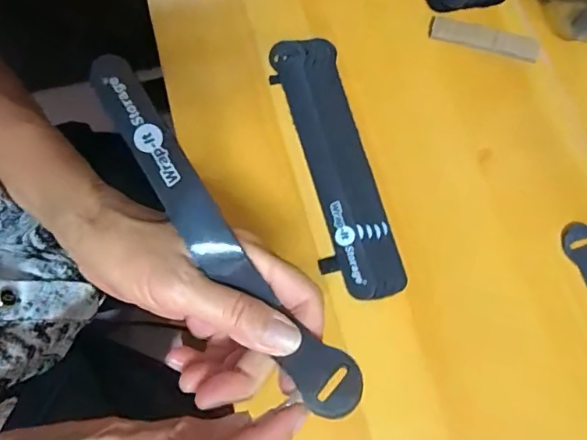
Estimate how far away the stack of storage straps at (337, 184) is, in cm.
35.1
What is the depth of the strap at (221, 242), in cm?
22.3
